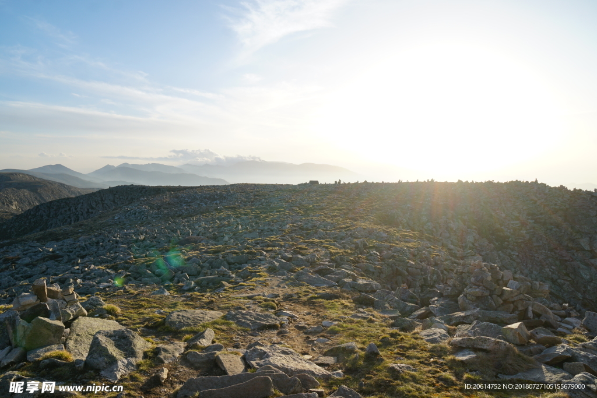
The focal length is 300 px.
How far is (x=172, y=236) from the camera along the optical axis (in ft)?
101

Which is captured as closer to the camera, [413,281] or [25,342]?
[25,342]

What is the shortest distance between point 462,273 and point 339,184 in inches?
1608

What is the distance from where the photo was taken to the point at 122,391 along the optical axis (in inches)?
310

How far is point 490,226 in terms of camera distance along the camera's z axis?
32.8 m

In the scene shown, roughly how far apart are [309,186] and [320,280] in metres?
43.3

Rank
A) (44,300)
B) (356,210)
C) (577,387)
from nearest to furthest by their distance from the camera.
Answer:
1. (577,387)
2. (44,300)
3. (356,210)

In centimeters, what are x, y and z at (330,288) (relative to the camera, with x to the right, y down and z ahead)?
(193, 542, 1847)

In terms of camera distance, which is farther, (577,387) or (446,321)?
(446,321)

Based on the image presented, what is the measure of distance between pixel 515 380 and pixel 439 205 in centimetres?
3163

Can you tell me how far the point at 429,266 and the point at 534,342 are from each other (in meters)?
11.3

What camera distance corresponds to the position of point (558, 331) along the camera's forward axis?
11.8 metres

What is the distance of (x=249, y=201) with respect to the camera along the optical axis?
4931cm

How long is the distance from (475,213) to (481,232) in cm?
404

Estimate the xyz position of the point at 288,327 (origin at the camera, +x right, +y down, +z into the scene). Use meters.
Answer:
(-0.43, 5.70, 13.50)

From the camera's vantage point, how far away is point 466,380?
9.00 metres

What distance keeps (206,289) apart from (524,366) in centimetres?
1522

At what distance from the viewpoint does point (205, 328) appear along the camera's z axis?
1221cm

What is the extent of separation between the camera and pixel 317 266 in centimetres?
2184

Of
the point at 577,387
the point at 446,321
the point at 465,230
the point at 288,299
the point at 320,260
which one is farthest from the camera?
the point at 465,230

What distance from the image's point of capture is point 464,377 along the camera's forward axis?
29.9 ft

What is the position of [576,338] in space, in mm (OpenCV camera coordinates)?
(10255, 5165, 11219)

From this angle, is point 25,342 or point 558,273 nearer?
point 25,342
